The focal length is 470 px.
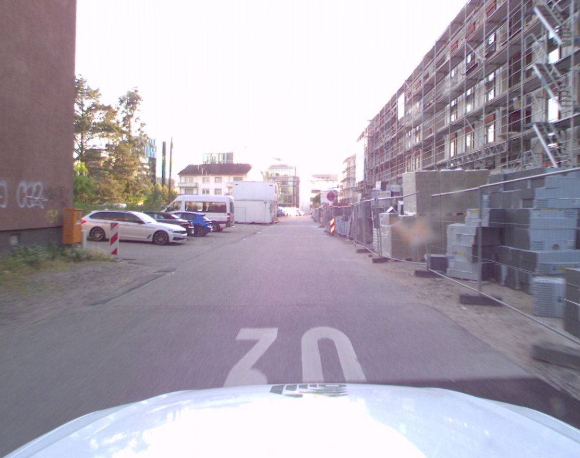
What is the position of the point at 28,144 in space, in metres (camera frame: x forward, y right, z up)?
(11.61, -6.47, 2.09)

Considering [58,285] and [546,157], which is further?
[546,157]

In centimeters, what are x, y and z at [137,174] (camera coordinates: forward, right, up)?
(6645, -2168, 776)

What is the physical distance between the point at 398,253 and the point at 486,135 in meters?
13.2

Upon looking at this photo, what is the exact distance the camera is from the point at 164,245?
68.1 ft

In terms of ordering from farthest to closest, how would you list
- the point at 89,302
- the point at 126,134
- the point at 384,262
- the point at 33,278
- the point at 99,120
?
the point at 126,134 > the point at 99,120 > the point at 384,262 > the point at 33,278 > the point at 89,302

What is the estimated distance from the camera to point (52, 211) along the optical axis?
508 inches

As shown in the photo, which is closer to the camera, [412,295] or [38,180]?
[412,295]

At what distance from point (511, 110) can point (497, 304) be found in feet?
59.5

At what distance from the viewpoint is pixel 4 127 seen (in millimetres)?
10665

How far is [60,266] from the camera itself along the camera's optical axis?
11.8m

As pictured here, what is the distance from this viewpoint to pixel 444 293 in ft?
28.8

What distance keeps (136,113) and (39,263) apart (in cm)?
6178

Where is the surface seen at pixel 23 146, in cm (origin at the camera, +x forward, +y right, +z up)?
(1141, -646, 202)

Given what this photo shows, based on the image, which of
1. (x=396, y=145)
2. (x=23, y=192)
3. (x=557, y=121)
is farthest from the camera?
(x=396, y=145)

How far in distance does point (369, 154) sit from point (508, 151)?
127 ft

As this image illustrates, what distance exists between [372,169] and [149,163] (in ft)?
109

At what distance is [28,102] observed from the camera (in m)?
11.6

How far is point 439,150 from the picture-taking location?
113 ft

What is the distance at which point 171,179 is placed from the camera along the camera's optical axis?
3862 centimetres

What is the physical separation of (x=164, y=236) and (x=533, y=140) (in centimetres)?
1673

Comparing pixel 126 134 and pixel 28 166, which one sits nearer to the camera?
pixel 28 166

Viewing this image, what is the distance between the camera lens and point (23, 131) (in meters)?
11.4
